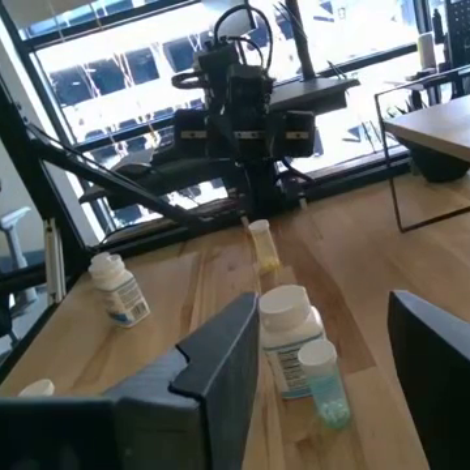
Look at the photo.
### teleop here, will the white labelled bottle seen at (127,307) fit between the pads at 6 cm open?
yes

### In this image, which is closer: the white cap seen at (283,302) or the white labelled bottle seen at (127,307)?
the white cap

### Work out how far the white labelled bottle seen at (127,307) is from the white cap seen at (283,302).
about 27.6 cm

